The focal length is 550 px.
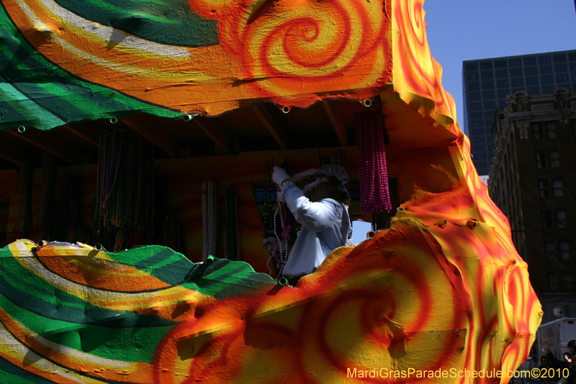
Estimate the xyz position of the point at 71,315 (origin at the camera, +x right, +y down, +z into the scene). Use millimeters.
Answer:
(-1579, 899, 4043)

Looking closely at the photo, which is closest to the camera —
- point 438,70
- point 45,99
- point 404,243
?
point 404,243

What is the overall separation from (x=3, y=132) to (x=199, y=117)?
206 cm

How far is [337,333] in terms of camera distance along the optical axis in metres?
3.70

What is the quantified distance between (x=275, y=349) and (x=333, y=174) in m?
1.73

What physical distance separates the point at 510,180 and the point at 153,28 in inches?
1783

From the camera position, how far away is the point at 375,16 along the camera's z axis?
394 cm

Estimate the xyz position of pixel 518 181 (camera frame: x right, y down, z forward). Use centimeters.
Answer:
(1736, -76, 4166)

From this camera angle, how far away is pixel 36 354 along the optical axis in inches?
159

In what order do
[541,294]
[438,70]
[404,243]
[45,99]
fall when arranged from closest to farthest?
[404,243] < [45,99] < [438,70] < [541,294]

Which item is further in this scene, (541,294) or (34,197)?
(541,294)

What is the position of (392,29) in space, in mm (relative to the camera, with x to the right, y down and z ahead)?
(743, -1153, 3926)

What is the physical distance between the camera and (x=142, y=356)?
388 cm

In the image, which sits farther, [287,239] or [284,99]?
[287,239]

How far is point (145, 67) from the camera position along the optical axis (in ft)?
14.0

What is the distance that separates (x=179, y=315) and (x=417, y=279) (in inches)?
65.3

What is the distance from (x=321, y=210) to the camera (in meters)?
4.30

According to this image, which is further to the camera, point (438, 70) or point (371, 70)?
point (438, 70)

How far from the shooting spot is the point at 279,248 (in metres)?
5.27

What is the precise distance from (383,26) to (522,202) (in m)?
40.9

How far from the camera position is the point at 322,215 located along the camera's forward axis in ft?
14.1

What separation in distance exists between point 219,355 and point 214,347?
2.5 inches

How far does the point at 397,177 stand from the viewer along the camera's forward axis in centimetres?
500
